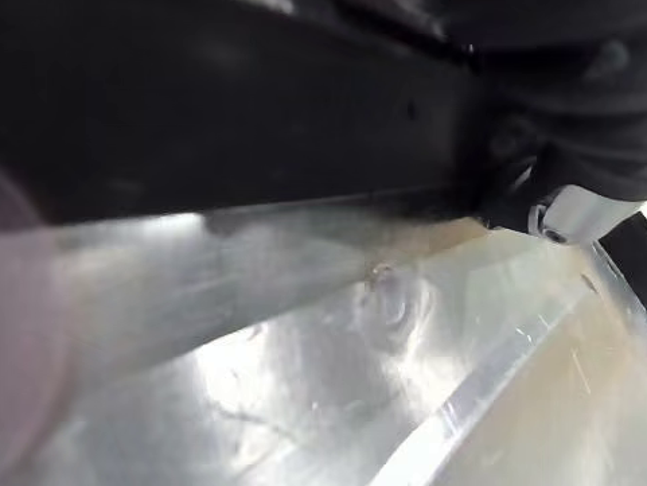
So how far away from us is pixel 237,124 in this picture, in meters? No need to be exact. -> 0.08 meters
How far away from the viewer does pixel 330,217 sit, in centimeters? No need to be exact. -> 11 centimeters
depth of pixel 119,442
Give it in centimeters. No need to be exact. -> 6 centimeters
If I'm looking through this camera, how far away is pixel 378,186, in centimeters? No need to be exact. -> 11 centimeters
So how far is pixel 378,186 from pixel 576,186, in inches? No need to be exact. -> 2 inches
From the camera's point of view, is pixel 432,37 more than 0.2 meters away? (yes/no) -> no
